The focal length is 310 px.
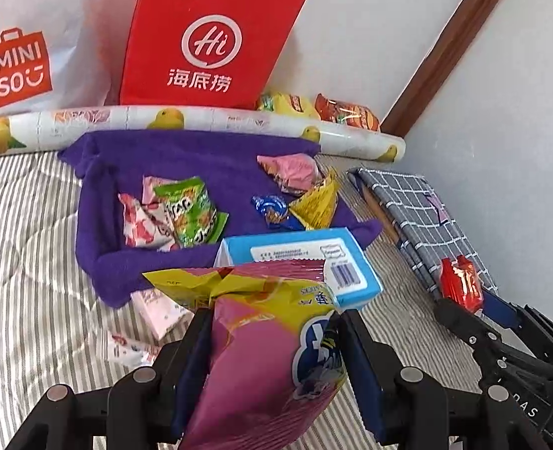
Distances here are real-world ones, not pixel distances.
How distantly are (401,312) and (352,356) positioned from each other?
33.3 cm

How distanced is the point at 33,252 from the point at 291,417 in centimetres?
29.2

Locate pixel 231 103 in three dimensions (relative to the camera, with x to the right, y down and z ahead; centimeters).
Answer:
(-7.1, -19.4, 45.9)

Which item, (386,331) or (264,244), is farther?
(386,331)

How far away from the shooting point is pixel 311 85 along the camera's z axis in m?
0.629

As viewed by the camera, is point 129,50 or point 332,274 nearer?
point 332,274

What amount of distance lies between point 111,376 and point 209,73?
402mm

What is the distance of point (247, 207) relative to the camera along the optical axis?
391 millimetres

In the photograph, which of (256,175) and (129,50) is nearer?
(129,50)

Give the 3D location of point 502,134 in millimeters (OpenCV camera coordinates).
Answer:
(525, -217, 548)

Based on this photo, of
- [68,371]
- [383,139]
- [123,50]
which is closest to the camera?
[68,371]

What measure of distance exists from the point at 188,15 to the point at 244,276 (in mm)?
370

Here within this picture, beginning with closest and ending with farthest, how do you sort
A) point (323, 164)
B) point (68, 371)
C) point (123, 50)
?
point (68, 371), point (123, 50), point (323, 164)

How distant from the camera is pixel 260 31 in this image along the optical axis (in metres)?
0.375

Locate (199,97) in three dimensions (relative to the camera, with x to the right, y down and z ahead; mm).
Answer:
(-117, -195, 430)

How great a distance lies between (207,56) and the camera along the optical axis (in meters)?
0.379

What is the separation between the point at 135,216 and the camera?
0.912 ft

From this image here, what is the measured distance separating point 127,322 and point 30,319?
96 mm

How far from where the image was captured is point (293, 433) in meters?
0.097

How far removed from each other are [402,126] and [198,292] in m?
0.829

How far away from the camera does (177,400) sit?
65 millimetres

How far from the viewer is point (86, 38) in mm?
270

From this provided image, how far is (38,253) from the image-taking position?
0.237 m
